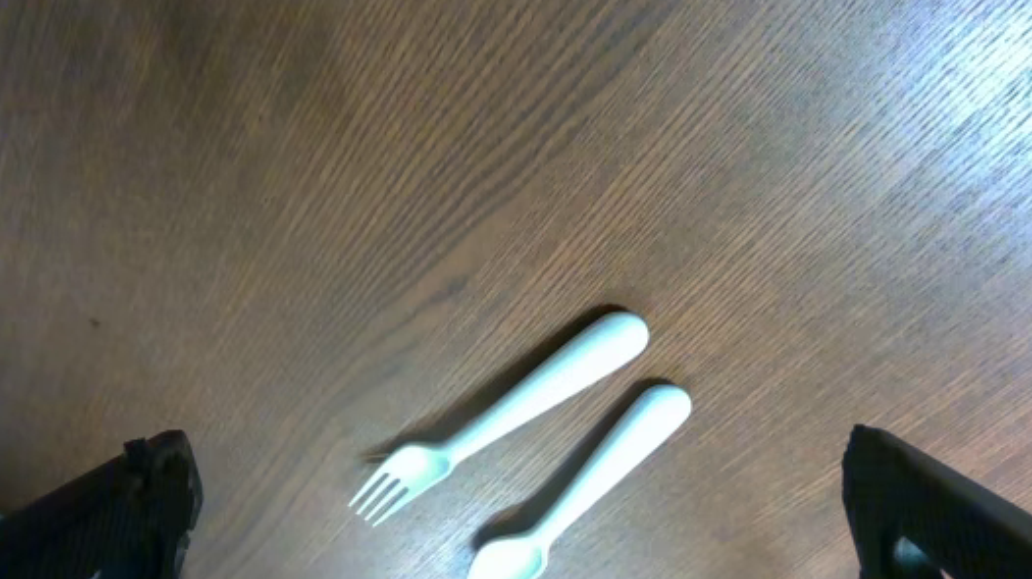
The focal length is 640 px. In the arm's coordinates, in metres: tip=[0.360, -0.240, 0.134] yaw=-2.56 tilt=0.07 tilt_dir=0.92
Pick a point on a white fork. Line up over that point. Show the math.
White fork: at (501, 413)
Spot straight below the gripper: (532, 157)
Gap right in the image ~ -0.010 m
Gap up in the image ~ -0.110 m
Image right, in the arm's axes = (cos(yaw), sin(yaw)) = (cos(-2.56), sin(-2.56)) = (-0.836, -0.549)
Image up, in the arm's axes = (-sin(yaw), cos(yaw)) = (0.549, -0.836)
Move = gap right * image right + gap up * image up = -0.010 * (-0.836, -0.549) + (-0.110) * (0.549, -0.836) = (-0.052, 0.097) m
Target = tip + move = (0.360, -0.240) + (-0.052, 0.097) = (0.308, -0.143) m
Distance to move = sqrt((-0.052)**2 + 0.097**2) = 0.110 m
Lined up already (within 0.02 m)? 0.110 >= 0.02, so no
